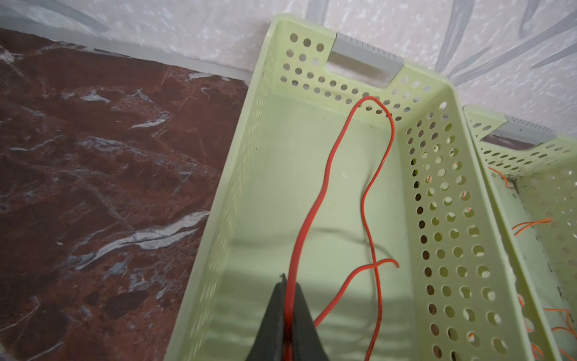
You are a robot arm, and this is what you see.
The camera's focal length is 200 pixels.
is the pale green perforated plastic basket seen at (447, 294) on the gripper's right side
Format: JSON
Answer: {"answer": true}
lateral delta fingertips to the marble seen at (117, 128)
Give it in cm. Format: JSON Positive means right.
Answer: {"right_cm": -16.7}
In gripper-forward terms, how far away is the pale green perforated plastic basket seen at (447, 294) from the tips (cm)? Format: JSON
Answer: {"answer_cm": 5.2}
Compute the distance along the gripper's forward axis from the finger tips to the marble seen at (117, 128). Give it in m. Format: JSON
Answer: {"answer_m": 0.142}
